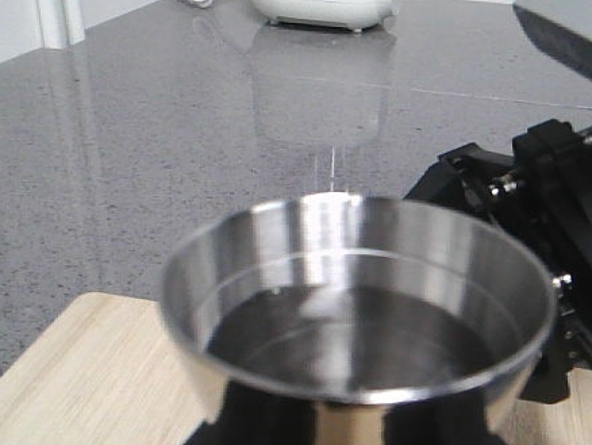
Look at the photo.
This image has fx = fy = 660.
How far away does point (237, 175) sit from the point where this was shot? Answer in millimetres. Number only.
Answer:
517
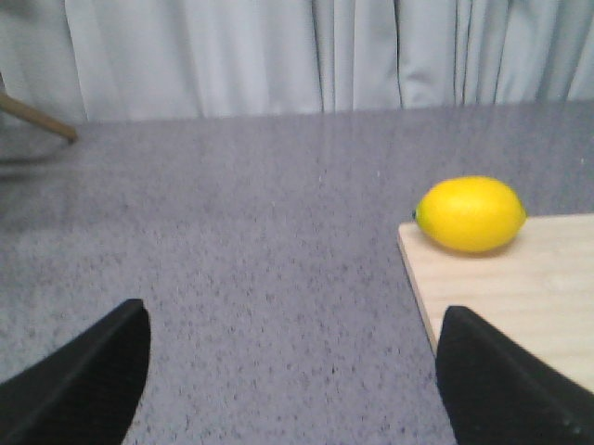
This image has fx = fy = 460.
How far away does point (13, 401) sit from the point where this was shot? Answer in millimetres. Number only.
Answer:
68
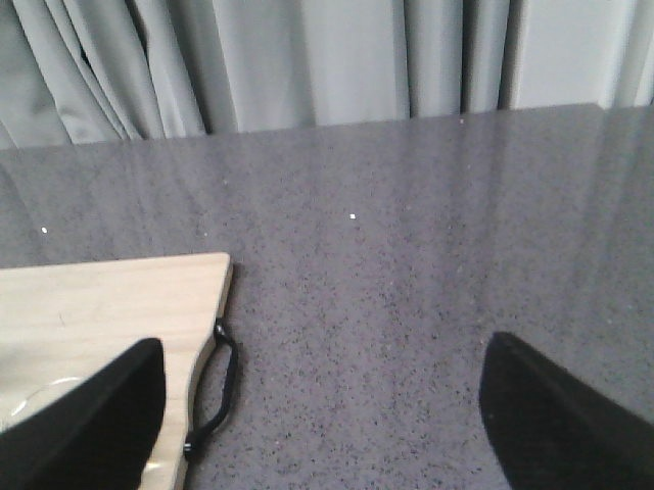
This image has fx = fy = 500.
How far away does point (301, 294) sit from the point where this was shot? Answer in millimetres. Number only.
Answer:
429
